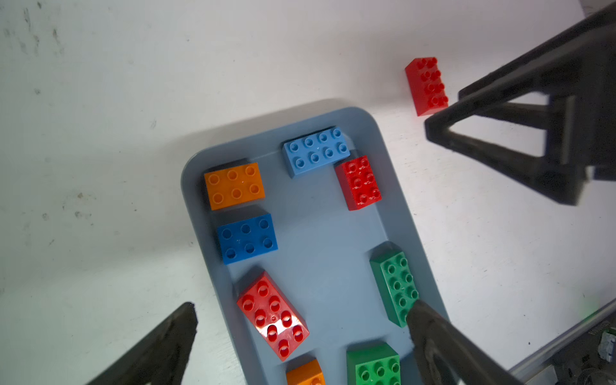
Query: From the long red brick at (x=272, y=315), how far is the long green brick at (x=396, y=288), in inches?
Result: 4.9 inches
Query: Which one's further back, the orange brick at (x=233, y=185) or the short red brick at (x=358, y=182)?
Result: the short red brick
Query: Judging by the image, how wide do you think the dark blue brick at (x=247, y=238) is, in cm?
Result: 3.1 centimeters
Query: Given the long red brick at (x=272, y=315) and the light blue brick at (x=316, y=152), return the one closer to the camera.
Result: the long red brick
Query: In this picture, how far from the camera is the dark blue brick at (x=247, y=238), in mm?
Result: 193 millimeters
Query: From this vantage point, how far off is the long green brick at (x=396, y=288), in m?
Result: 0.219 meters
